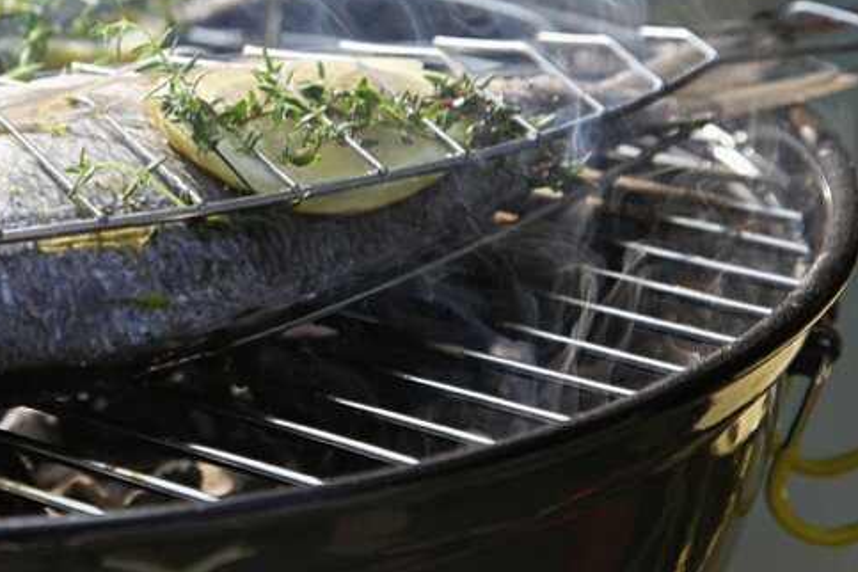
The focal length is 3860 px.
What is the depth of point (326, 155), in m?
0.807
